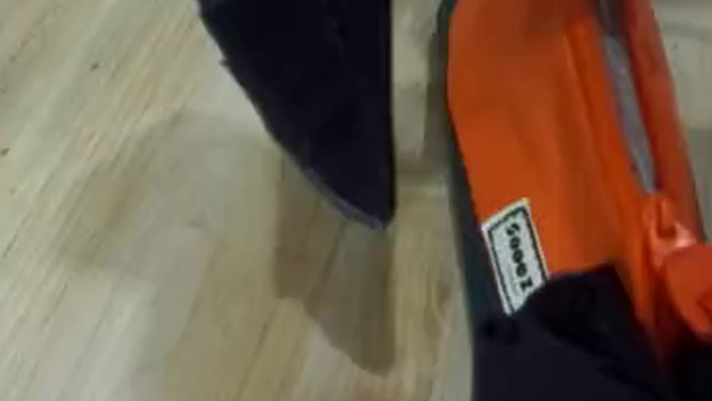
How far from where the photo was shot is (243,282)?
284mm

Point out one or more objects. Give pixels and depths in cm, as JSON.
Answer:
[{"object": "zipper", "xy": [618, 79], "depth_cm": 19.0}]

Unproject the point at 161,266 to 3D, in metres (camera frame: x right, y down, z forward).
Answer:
(-0.071, 0.025, 0.292)

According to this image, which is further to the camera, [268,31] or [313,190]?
[313,190]

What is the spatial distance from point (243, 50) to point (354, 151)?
2.5cm

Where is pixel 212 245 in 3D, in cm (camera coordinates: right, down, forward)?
(-5.3, 1.7, 29.4)

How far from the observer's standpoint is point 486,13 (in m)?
0.220

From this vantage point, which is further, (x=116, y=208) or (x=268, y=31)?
(x=116, y=208)

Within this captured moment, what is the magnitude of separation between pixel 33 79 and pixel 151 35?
0.173ft

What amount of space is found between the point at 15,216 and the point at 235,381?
116 mm

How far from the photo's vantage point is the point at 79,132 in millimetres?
332

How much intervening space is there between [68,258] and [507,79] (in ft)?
0.601

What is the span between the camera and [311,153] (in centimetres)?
13.5

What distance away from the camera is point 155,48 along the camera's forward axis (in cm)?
35.7

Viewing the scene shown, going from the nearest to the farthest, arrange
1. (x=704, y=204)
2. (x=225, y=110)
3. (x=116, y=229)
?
(x=704, y=204) → (x=116, y=229) → (x=225, y=110)

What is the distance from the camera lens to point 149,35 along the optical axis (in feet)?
1.185

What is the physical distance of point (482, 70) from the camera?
21.7cm

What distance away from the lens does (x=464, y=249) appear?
276 mm
